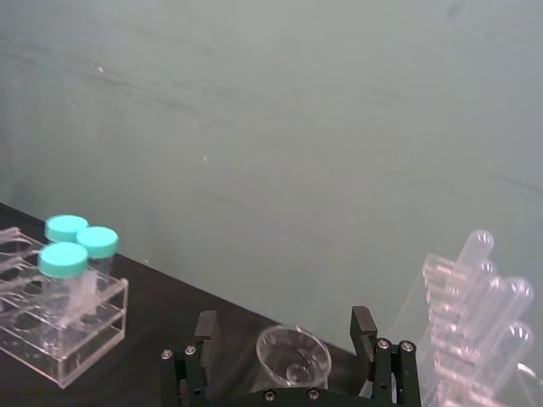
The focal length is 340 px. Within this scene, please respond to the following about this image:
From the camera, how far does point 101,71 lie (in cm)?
82.6

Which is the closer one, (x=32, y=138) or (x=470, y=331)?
(x=470, y=331)

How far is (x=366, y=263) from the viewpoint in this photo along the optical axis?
76.7cm

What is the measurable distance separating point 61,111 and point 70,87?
0.077m

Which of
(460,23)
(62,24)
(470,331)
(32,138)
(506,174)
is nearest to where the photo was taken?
(470,331)

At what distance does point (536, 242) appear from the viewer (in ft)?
2.055

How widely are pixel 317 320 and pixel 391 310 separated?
0.625 feet

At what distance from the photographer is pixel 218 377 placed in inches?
13.45

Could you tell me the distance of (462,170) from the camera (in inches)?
24.84

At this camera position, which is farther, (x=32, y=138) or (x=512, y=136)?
(x=32, y=138)

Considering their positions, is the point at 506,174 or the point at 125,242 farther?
the point at 125,242

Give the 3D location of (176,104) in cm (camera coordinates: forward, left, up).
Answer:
(79.0, 22.3, 23.7)

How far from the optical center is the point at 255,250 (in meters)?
0.852

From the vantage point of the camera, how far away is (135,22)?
0.759m

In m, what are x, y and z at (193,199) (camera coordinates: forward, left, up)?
(0.860, 0.196, 0.013)

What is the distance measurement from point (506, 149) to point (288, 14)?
18.91 inches

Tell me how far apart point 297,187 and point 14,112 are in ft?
2.808

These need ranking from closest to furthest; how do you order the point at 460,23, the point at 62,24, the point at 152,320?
the point at 152,320 → the point at 460,23 → the point at 62,24

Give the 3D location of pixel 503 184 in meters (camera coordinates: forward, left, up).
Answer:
(0.615, -0.433, 0.038)

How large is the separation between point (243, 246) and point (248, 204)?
4.61 inches

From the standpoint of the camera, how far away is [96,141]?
0.896 m

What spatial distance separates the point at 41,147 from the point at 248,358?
939 mm

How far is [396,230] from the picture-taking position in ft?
2.346
